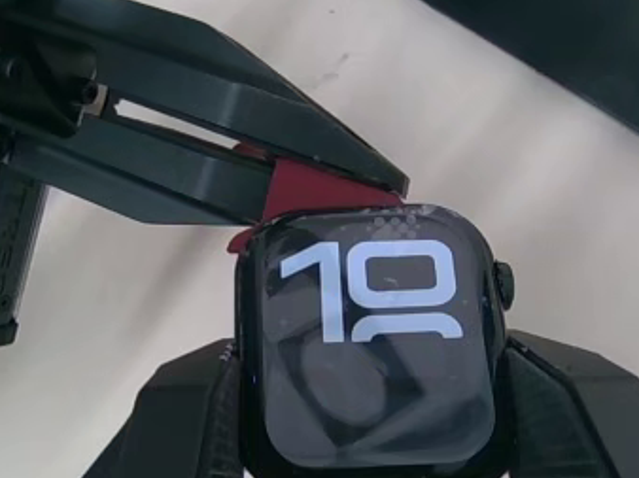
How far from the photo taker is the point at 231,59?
0.118 metres

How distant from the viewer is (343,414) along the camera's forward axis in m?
0.088

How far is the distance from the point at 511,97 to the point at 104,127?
0.122 metres

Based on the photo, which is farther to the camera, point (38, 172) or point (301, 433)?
point (38, 172)

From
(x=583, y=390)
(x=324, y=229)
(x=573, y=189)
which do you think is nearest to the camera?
(x=583, y=390)

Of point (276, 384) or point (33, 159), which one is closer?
point (276, 384)

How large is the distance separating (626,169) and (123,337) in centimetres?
16.6

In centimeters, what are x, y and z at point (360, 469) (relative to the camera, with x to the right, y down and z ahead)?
(0.5, 2.7, 8.6)

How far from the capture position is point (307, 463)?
0.086 m

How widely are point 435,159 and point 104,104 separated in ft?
0.364

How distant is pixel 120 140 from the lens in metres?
0.120

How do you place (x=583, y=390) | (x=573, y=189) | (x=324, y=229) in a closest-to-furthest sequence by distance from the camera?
(x=583, y=390), (x=324, y=229), (x=573, y=189)

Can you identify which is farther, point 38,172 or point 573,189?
point 573,189

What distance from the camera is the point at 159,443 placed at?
0.070 m

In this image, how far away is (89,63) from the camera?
0.391ft

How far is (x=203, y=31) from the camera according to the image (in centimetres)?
11.9

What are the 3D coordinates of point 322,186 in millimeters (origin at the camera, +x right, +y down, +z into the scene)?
(0, -8, 115)

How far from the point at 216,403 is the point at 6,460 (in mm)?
227

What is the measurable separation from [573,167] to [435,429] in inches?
4.69

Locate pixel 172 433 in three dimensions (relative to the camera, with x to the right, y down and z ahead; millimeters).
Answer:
(-14, 19, 71)

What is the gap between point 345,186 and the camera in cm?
11.5

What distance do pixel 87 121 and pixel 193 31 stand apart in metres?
0.023

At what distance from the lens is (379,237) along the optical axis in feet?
0.322
